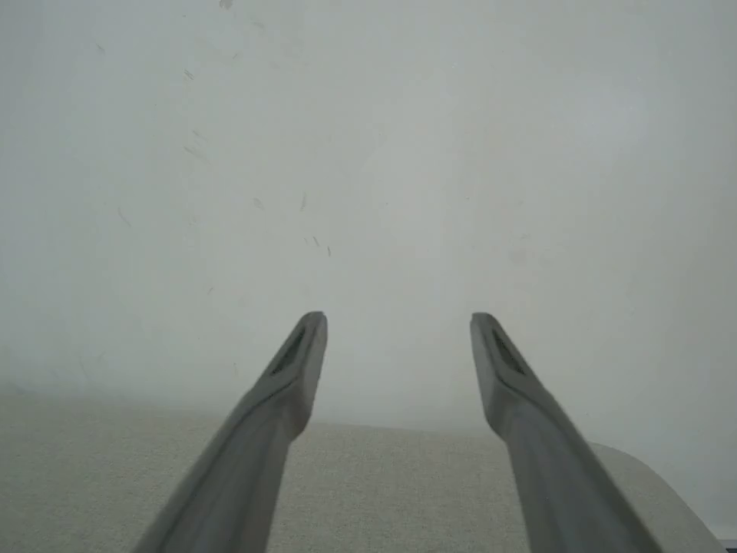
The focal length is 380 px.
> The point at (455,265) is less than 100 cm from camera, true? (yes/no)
yes
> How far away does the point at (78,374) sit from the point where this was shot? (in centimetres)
65.3 cm
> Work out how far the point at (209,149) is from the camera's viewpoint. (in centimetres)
51.9 cm
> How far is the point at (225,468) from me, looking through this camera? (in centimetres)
6.6 cm
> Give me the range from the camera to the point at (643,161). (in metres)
0.452 m
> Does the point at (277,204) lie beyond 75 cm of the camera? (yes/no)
no
